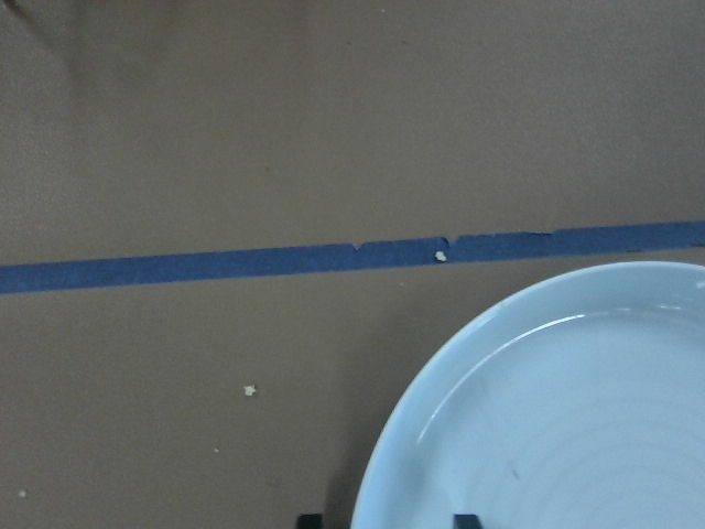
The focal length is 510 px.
The spot at pixel (299, 390) appears at a camera distance of 18.2 centimeters.
The range from the camera to the spot at pixel (568, 260) is 19.3 centimeters.
Measured from the camera, the spot at pixel (673, 106) is 20.8 centimeters away.
The spot at pixel (568, 260) and the spot at pixel (299, 390) are 11.1 centimeters apart.
The segment joining the spot at pixel (673, 106) and the spot at pixel (421, 238) has a length of 11.9 centimeters.
Taking depth into account, the spot at pixel (647, 294) and the spot at pixel (60, 224) are 21.1 centimeters apart.
